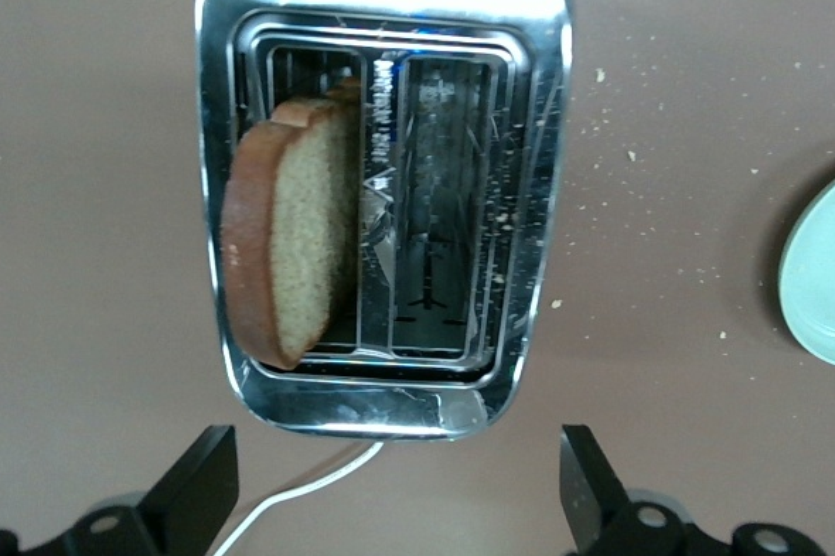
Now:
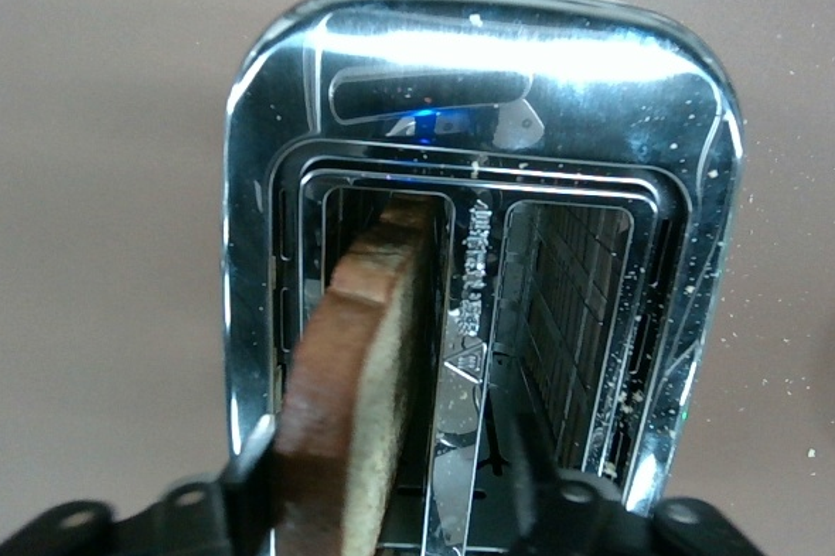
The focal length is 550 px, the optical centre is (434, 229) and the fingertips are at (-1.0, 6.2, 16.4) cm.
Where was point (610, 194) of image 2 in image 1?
[477, 50]
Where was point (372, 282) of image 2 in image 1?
[298, 114]
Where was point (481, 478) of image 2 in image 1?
[412, 310]
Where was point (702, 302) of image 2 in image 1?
[552, 133]
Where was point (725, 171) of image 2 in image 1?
[558, 30]
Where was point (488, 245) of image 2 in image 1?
[392, 90]
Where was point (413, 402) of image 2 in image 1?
[349, 228]
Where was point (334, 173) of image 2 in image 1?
[276, 37]
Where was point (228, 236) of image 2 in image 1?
[202, 87]
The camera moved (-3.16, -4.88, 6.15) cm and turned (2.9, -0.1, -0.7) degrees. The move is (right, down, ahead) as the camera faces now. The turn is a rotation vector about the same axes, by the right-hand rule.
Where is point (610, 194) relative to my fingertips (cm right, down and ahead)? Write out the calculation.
Same point in image 1: (477, 50)
Lens distortion: small
Corrected for the turn = (477, 50) rotated by (-2.9, 0.1, 0.7) degrees = (479, 81)
Parallax in x = 479 − 610 = -131 px
Pixels from centre = 479 − 434 = 45 px
Depth = (focal length × move right − pixels from centre × move ahead) / parallax = (550 × (-3.16) − 45 × 6.15) / (-131) = (-1738 − 276.75) / (-131) = -2014.75 / (-131) = 15.4 cm
Right of the camera = (x − centre x) × depth / focal length = (610 − 434) × 15.4 / 550 = 4.9 cm
Down from the camera = (y − centre y) × depth / focal length = (194 − 229) × 15.4 / 550 = -1.0 cm
Offset = (right, down, depth) − fingertips = (4.9, -1.0, 15.4) − (-1.0, 6.2, 16.4) = (5.9, -7.2, -1.0) cm
If I closed now, would that point be between the fingertips? no
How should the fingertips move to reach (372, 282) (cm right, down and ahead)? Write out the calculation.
Same point in image 1: (298, 114)
Lens distortion: small
Corrected for the turn = (298, 114) rotated by (-2.9, 0.1, 0.7) degrees = (302, 141)
Parallax in y = 141 − 282 = -141 px
Pixels from centre = 141 − 229 = -88 px
Depth = (focal length × move down − pixels from centre × move ahead) / parallax = (550 × (-4.88) − (-88) × 6.15) / (-141) = (-2684 − (-541.2)) / (-141) = -2142.8 / (-141) = 15.2 cm
Right of the camera = (x − centre x) × depth / focal length = (372 − 434) × 15.2 / 550 = -1.7 cm
Down from the camera = (y − centre y) × depth / focal length = (282 − 229) × 15.2 / 550 = 1.5 cm
Offset = (right, down, depth) − fingertips = (-1.7, 1.5, 15.2) − (-1.0, 6.2, 16.4) = (-0.7, -4.7, -1.2) cm
If I closed now, would that point be between the fingertips? no
